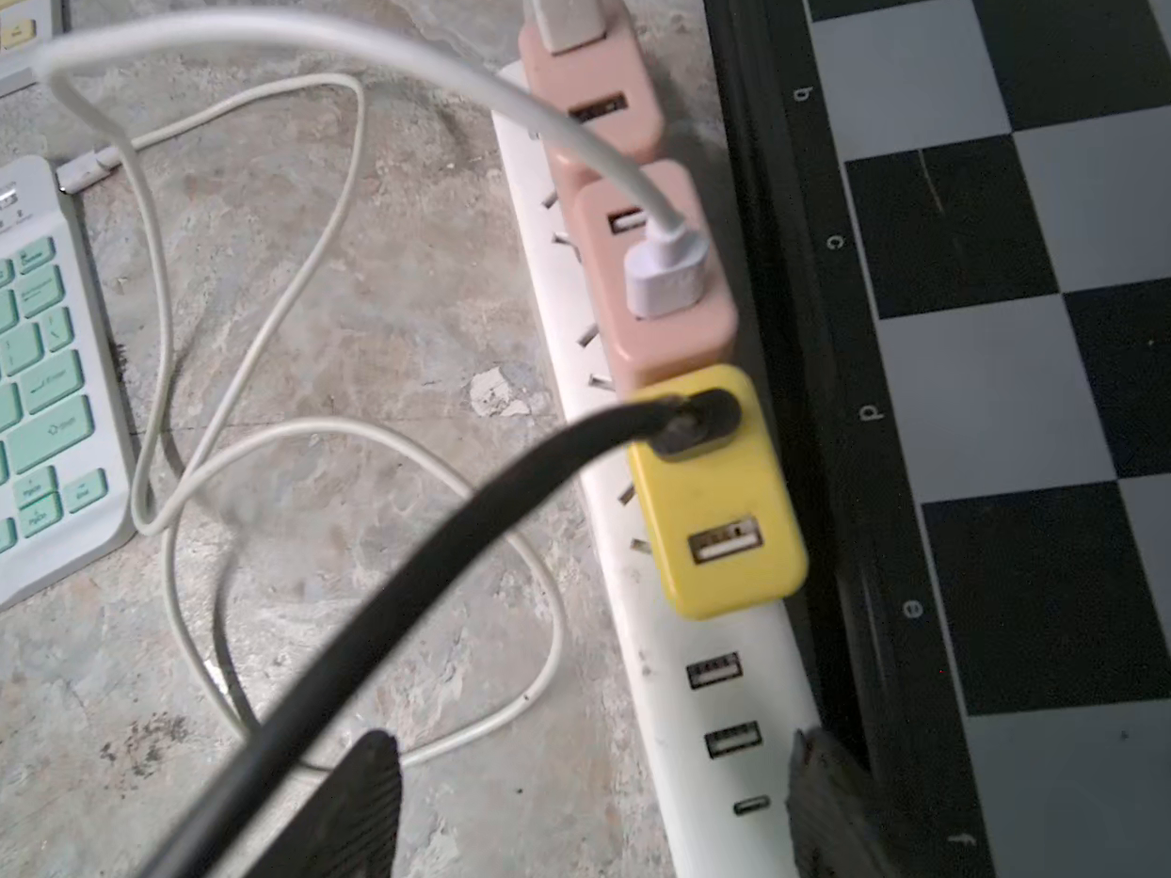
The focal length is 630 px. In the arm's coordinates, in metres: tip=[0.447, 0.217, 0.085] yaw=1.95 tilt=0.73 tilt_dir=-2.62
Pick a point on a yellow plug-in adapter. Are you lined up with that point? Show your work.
Yellow plug-in adapter: pixel (729, 550)
Going straight down, the gripper lands at: (619, 682)
Error right in the image: about 0.024 m
Error up in the image: about 0.030 m
Image right, in the arm's axes = (cos(yaw), sin(yaw)) = (cos(1.95), sin(1.95)) = (-0.370, 0.929)
Image up, in the arm's axes = (-sin(yaw), cos(yaw)) = (-0.929, -0.370)
Move = error right * image right + error up * image up = 0.024 * (-0.370, 0.929) + 0.030 * (-0.929, -0.370) = (-0.037, 0.011) m
New position = tip + move = (0.447, 0.217) + (-0.037, 0.011) = (0.410, 0.228) m
Distance to move = sqrt((-0.037)^2 + 0.011^2) = 0.039 m
Lined up (within 0.02 m)? 0.039 >= 0.02, so no
